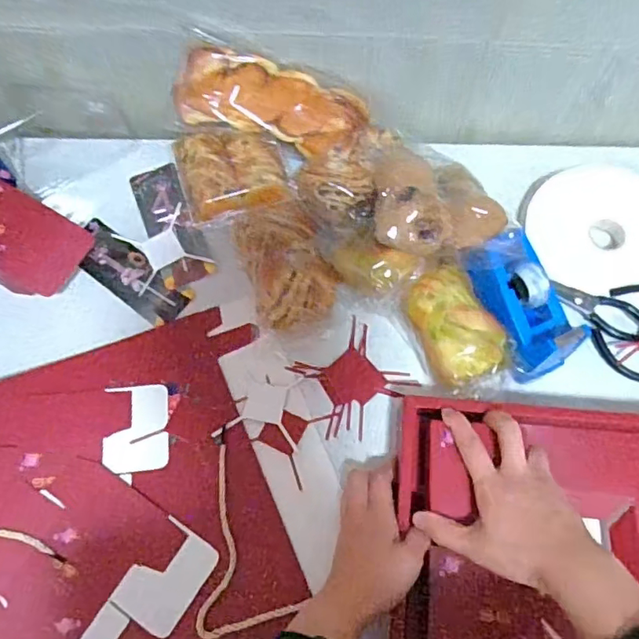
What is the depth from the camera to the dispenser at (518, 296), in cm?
53.0
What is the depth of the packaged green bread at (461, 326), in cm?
55.2
